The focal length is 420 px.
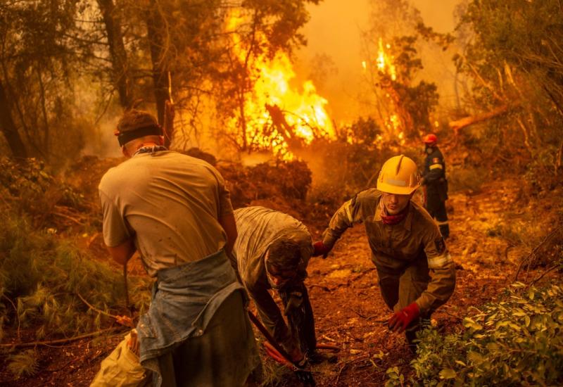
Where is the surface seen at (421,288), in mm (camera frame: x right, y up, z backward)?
(1123, -761, -3381)

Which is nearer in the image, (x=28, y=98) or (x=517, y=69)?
(x=517, y=69)

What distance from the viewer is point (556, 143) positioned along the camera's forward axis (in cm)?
899

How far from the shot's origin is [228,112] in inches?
463

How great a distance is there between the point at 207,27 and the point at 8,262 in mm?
7418

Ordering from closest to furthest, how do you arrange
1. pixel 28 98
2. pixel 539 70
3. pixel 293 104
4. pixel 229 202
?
pixel 229 202, pixel 539 70, pixel 28 98, pixel 293 104

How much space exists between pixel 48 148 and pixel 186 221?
37.1 ft

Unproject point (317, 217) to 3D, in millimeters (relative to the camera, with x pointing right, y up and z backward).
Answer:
(737, -503, -8719)

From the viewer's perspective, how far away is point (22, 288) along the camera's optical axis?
5145 mm

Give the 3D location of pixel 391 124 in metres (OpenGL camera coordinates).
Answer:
(4.33, 2.70, -16.53)

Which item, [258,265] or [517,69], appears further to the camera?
[517,69]

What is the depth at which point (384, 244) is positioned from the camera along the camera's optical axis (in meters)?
3.39

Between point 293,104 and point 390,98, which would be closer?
point 293,104

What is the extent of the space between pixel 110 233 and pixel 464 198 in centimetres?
915

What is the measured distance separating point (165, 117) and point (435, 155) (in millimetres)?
4465

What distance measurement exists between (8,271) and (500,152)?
1115 centimetres

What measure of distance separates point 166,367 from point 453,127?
1227cm

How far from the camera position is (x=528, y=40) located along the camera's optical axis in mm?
6984

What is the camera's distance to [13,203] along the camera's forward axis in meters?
6.90

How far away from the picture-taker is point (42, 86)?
10430mm

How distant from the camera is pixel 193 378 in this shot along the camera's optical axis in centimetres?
229

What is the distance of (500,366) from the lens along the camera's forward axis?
6.93 ft

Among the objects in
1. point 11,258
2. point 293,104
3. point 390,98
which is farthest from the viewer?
point 390,98
